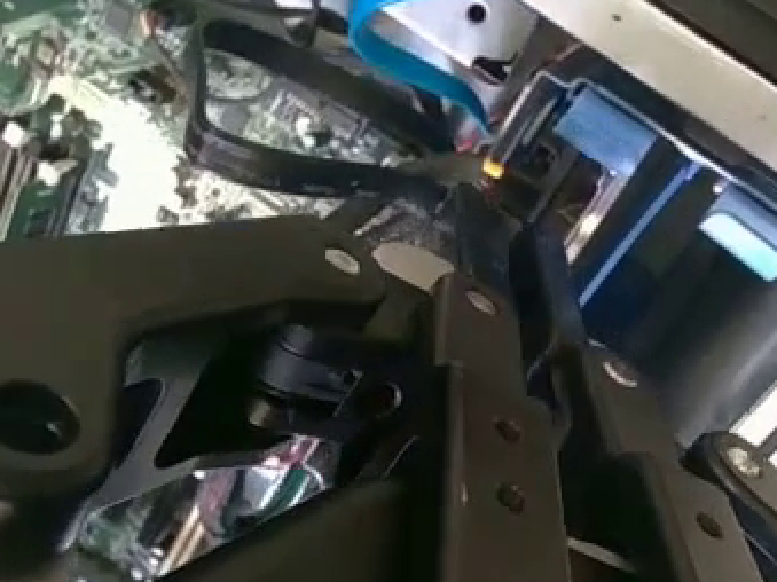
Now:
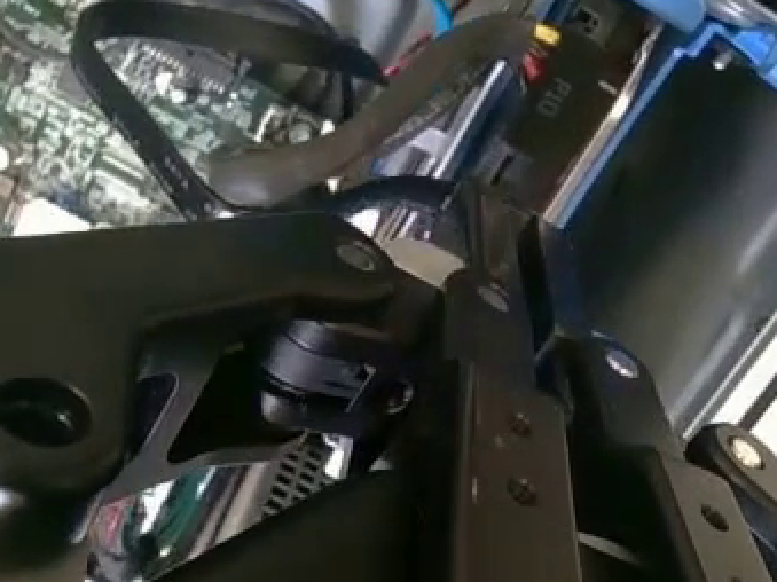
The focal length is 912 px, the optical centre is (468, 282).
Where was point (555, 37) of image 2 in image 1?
[500, 172]
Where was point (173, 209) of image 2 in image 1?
hidden
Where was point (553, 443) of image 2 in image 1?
on the gripper
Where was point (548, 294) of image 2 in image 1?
on the gripper
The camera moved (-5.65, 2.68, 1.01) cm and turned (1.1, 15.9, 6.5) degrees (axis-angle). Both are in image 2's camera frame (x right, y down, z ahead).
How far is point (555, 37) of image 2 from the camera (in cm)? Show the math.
In image 1: (500, 172)
Lens distortion: small
With the camera's turn undone = (500, 172) rotated by (-1.1, -15.9, -6.5) degrees = (231, 198)
Shift in x = 231 − 555 = -324 px
Pixels from centre = 231 − 468 = -237 px
Depth = (focal length × move right − pixels from centre × move ahead) ÷ shift = (912 × (-5.65) − (-237) × 1.01) ÷ (-324) = (-5152.8 − (-239.37)) ÷ (-324) = -4913.43 ÷ (-324) = 15.2 cm
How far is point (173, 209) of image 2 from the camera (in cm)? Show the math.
In image 1: hidden, so can't triangulate
Depth ≈ 30.6 cm
